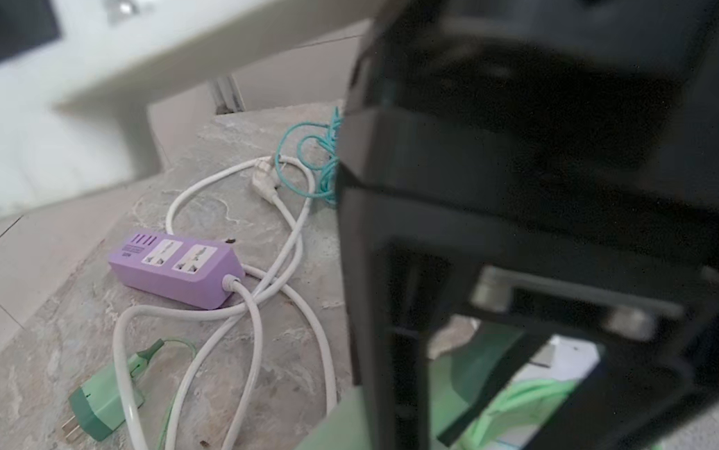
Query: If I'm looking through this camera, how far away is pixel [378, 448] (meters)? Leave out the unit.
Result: 0.077
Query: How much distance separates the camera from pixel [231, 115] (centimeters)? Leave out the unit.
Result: 73.2
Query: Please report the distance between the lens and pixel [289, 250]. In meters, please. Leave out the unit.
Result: 0.431
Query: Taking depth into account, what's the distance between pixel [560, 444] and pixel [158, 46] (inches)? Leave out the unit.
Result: 3.5
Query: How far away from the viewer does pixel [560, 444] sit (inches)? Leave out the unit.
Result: 3.3
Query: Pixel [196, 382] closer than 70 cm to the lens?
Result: yes
